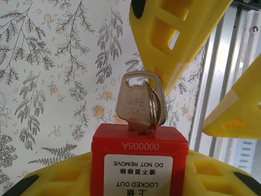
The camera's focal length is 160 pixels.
the silver metal key at pixel (138, 102) camera range = 7 cm
3D distance between the red padlock at pixel (138, 159) and point (120, 72) = 19 cm
point (120, 72)-the red padlock at pixel (138, 159) closer to camera = The red padlock at pixel (138, 159)
distance point (91, 59) to the silver metal key at pixel (138, 102) = 18 cm
point (3, 59) depth from viewpoint = 21 cm
